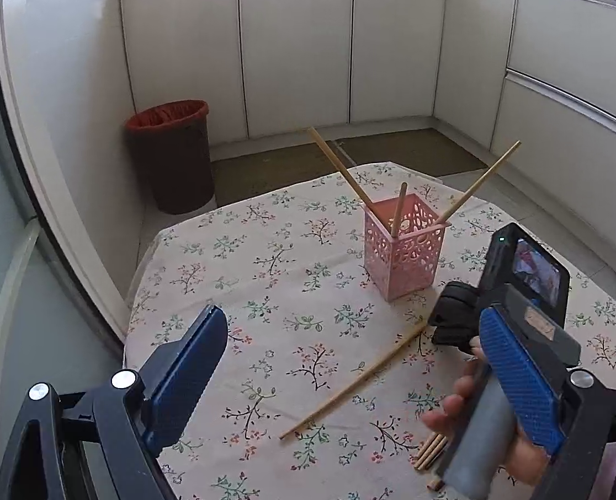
Can you tell how far the pink holder located at (402, 250) is from the camera?
352 millimeters

Which is nearer in depth, the spot at pixel (163, 149) or the spot at pixel (569, 307)?
the spot at pixel (569, 307)

camera to the spot at pixel (163, 258) distance pls
478 millimeters

